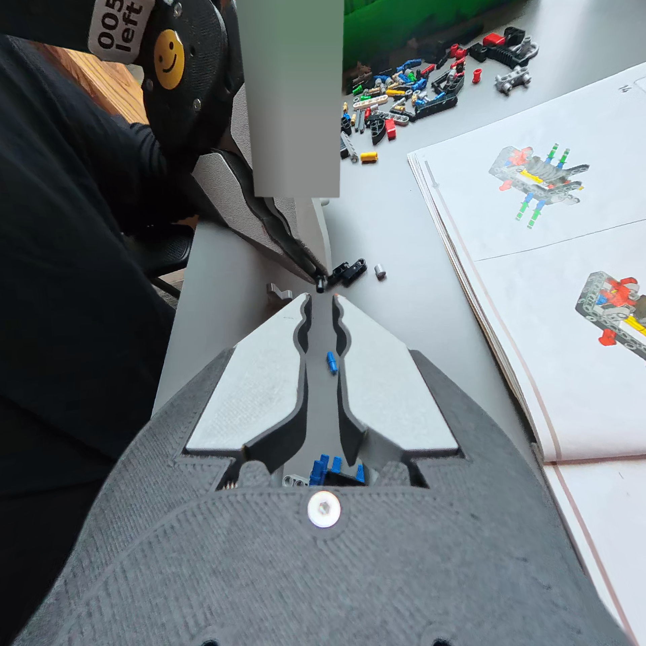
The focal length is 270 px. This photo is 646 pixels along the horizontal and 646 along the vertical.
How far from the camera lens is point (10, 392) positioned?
0.642ft

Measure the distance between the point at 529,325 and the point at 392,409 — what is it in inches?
5.32

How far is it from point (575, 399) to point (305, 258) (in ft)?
0.511

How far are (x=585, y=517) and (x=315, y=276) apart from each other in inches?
6.82

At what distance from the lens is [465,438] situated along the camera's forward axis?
6.7cm

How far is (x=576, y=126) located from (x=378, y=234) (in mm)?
170

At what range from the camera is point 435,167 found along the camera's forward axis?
0.793 feet

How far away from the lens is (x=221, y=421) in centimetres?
7.0

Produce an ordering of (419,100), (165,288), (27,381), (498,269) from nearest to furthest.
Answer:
(498,269) < (27,381) < (419,100) < (165,288)

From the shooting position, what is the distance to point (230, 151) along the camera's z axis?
0.162 metres

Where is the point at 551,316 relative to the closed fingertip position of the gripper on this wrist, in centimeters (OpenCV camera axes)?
(13.5, 1.0, 0.6)

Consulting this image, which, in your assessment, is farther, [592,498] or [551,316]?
[551,316]

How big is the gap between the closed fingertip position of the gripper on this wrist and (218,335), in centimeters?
13.7

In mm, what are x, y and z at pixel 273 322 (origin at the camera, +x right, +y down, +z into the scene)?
(-20, 0, 110)

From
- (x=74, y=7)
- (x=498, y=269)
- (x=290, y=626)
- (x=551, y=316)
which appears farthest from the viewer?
(x=498, y=269)

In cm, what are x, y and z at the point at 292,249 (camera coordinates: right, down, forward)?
(-1.7, -4.1, 15.1)

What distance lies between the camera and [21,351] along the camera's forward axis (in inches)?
7.83

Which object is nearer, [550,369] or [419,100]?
[550,369]

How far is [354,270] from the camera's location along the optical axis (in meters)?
0.219

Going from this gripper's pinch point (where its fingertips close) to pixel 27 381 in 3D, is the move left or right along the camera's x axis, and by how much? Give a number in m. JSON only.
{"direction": "left", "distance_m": 0.222}

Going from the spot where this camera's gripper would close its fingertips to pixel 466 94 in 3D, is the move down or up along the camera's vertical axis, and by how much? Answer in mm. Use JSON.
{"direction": "up", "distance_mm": 212}

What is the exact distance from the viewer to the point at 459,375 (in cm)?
17.1

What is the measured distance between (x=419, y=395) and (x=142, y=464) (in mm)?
71

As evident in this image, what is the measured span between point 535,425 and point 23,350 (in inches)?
13.17

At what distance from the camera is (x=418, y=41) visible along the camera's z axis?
327 mm

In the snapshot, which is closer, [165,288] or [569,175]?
[569,175]

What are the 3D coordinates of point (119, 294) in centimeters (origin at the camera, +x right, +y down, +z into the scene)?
(-19.0, -2.7, 25.3)
